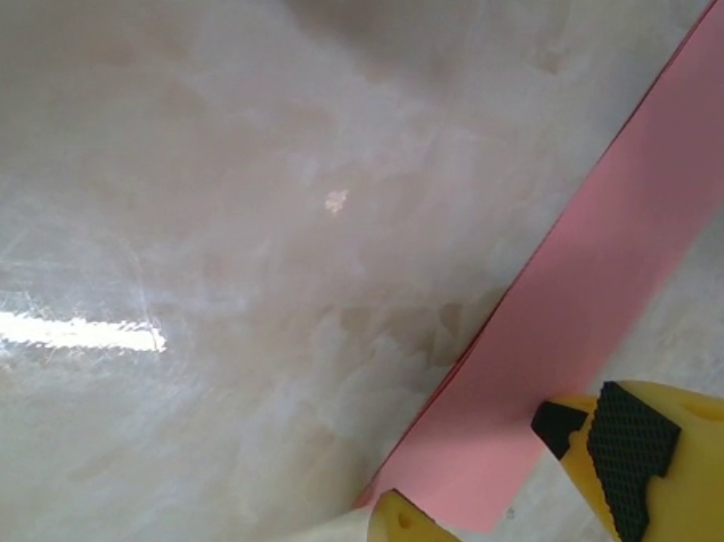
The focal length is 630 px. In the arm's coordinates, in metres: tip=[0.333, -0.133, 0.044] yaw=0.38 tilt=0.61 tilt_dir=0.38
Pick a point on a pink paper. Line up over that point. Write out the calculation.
Pink paper: pixel (713, 106)
Going straight down, the gripper lands at: (188, 302)
Offset right in the picture ≈ 0.195 m
Offset up in the picture ≈ 0.003 m
Picture right, in the arm's axes = (cos(yaw), sin(yaw)) = (cos(0.38), sin(0.38)) = (0.929, 0.371)
Picture up, in the arm's axes = (-sin(yaw), cos(yaw)) = (-0.371, 0.929)
Move = offset right × picture right + offset up × picture up = 0.195 × (0.929, 0.371) + 0.003 × (-0.371, 0.929) = (0.180, 0.075) m
New position = tip + move = (0.333, -0.133) + (0.180, 0.075) = (0.513, -0.058) m
Distance to move = √(0.180² + 0.075²) = 0.195 m
Lined up before the move (within 0.02 m)? 0.195 ≥ 0.02, so no
